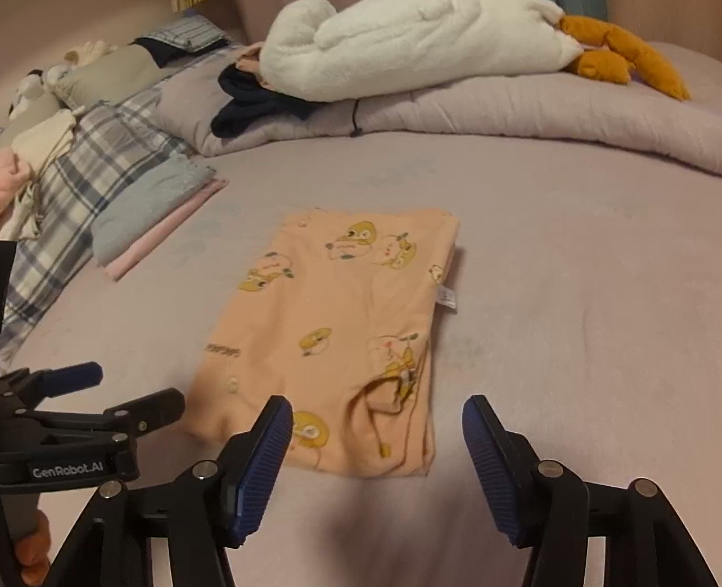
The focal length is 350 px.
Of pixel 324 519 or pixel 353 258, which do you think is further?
pixel 353 258

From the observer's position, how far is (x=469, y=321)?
23.7cm

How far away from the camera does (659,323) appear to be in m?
0.18

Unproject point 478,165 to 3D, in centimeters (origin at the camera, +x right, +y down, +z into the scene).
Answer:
(14.1, -15.8, 38.7)

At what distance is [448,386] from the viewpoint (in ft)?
0.68

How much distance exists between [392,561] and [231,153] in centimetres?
77.8

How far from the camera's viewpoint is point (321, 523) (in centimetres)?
16.5

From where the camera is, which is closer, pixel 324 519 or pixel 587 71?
pixel 324 519

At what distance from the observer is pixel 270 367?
0.23 meters

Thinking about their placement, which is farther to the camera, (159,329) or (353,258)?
(159,329)

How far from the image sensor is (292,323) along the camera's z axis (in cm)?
25.2

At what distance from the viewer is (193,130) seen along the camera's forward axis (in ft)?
2.31

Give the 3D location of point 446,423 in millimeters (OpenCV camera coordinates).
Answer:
(50, 77, 190)

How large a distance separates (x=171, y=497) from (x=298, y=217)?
0.31m

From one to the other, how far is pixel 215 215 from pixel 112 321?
0.720ft

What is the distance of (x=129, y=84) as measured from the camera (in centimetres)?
77.9

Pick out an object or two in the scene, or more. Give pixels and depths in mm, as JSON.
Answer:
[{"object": "rolled lilac duvet", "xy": [551, 113], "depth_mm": 363}, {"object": "white plush toy", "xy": [416, 45], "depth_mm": 395}, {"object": "folded peach garment", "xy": [337, 338], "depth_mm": 223}, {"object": "lilac bed", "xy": [607, 321], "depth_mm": 201}]

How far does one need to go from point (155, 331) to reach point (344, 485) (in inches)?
10.89
